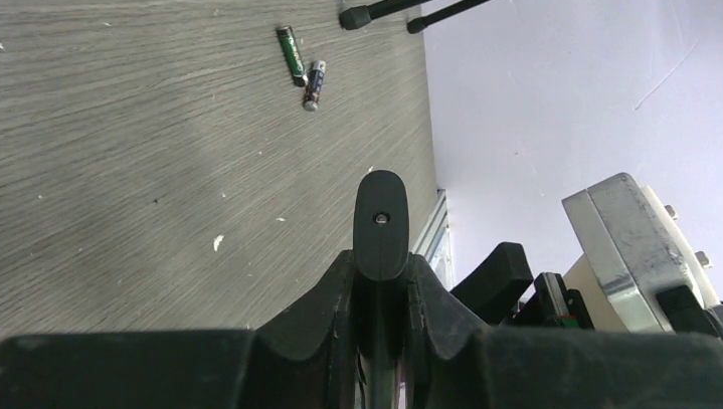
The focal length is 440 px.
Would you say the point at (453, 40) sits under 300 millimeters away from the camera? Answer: No.
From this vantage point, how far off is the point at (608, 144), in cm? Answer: Around 65.5 centimeters.
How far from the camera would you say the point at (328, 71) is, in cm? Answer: Around 37.5 centimeters.
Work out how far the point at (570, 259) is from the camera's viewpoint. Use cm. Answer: Around 75.4 centimeters.
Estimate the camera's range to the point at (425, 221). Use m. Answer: Around 0.676 meters.
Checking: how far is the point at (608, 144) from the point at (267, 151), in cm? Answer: Around 57.7 centimeters.
